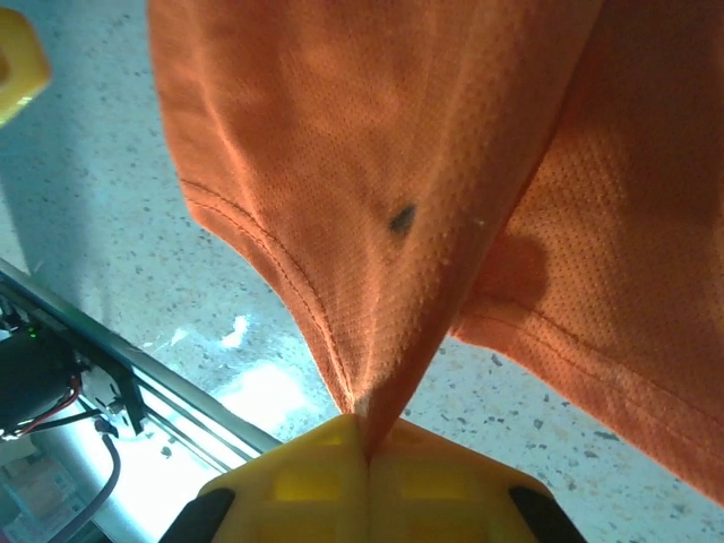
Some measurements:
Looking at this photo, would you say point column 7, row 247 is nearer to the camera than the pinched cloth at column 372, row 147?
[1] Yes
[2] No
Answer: [2] No
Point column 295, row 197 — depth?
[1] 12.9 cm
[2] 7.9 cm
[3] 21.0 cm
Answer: [1] 12.9 cm
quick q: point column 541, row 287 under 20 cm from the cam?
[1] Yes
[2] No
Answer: [1] Yes
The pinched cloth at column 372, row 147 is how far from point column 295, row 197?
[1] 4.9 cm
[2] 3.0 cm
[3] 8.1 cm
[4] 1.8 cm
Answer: [2] 3.0 cm
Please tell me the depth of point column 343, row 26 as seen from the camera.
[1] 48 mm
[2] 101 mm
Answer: [2] 101 mm
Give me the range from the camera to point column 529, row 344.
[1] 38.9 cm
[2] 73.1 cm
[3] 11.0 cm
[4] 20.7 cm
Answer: [3] 11.0 cm
